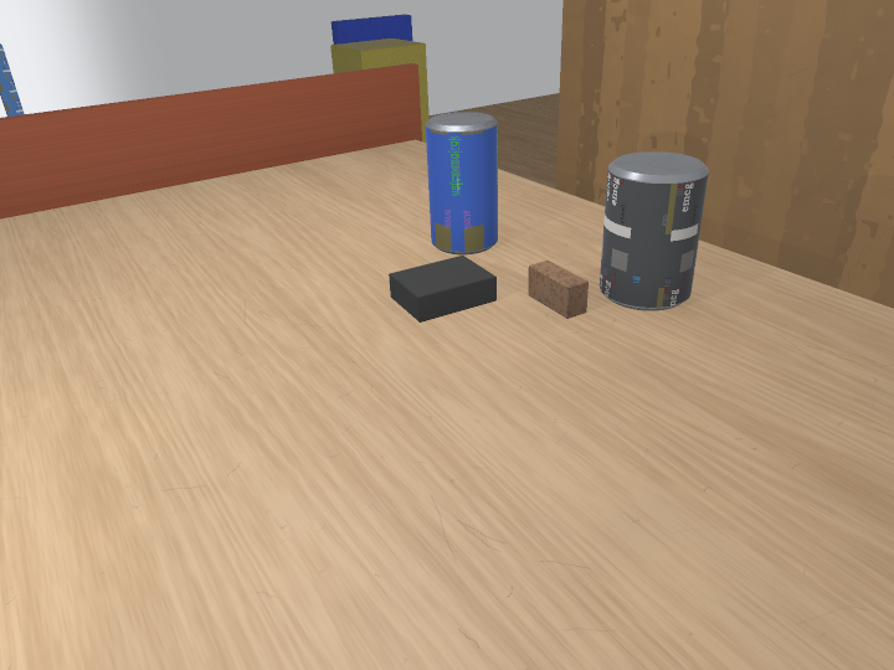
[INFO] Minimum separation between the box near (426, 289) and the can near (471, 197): 5.1 centimetres
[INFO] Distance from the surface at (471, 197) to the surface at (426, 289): 13.2 centimetres
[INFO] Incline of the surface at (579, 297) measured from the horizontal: 90 deg
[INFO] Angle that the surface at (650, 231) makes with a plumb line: 0 deg
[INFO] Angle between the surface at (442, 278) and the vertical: 90 deg
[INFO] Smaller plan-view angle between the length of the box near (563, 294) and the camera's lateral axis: 60 deg
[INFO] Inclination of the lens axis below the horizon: 29 deg
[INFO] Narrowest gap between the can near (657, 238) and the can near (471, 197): 12.4 centimetres
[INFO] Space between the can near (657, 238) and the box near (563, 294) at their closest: 2.6 centimetres
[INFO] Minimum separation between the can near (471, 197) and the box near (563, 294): 9.9 centimetres
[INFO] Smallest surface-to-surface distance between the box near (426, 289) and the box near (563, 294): 2.8 centimetres
